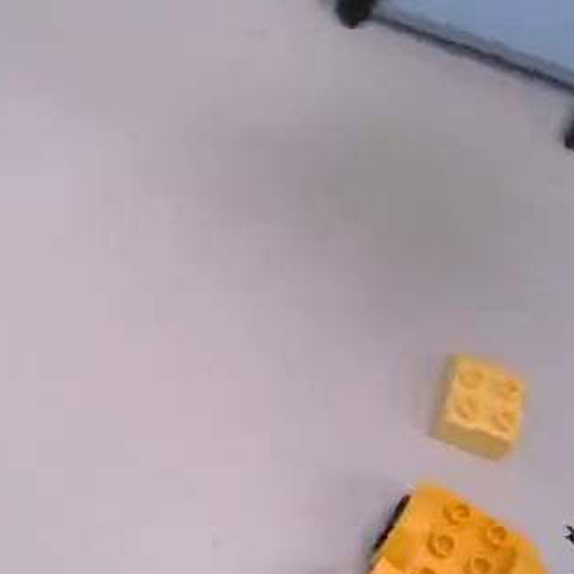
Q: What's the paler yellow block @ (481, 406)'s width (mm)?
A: 35 mm
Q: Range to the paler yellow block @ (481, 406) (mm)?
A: 314 mm
